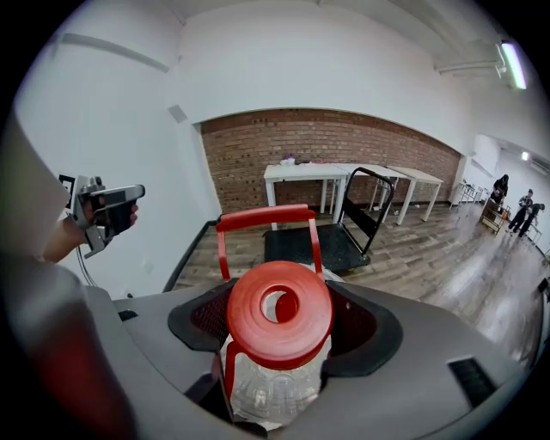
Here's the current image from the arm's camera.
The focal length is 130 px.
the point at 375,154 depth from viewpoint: 1.53m
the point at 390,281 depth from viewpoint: 0.91m
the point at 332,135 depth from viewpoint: 1.42m
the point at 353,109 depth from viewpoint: 1.13m
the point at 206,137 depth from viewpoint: 1.35m
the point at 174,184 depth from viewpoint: 1.13m
